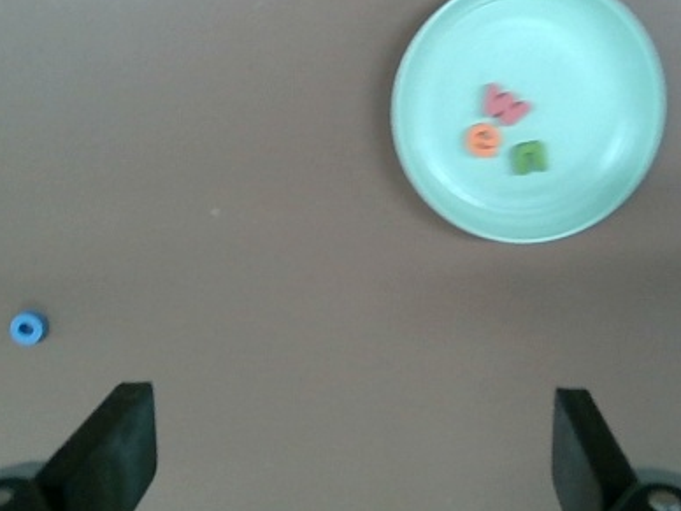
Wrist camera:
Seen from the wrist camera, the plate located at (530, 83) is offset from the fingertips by 10.9 cm right.
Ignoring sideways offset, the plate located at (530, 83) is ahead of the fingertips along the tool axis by 35.7 cm.
